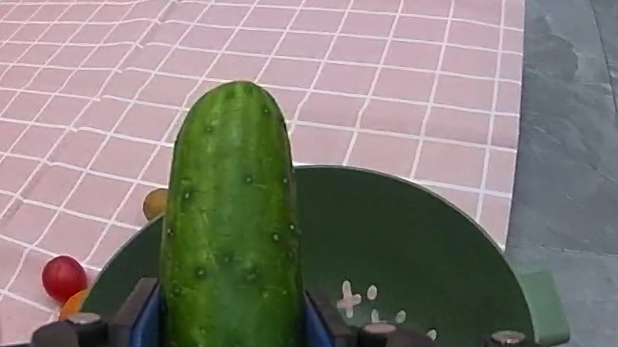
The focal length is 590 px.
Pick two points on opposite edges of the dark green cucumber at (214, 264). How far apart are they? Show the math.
Real span: about 3.2 cm
Edges: (159, 268), (299, 260)
Span in the image = sqrt((299 - 159)^2 + (268 - 260)^2) = 140 px
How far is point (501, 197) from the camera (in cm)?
34.6
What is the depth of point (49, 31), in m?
0.629
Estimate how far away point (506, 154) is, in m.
0.368
